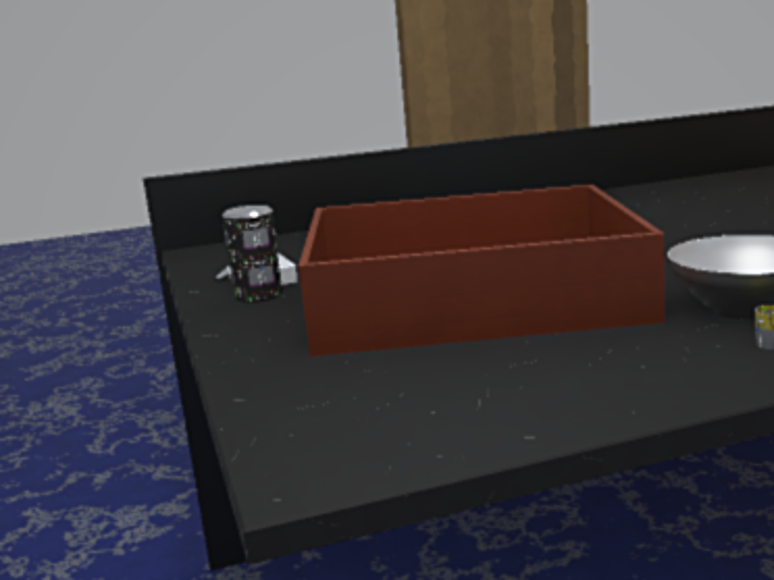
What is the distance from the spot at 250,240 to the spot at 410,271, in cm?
31.4

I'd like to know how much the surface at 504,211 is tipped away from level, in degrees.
90

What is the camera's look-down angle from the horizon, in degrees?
15

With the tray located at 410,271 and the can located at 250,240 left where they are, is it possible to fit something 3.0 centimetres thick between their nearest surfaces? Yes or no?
yes

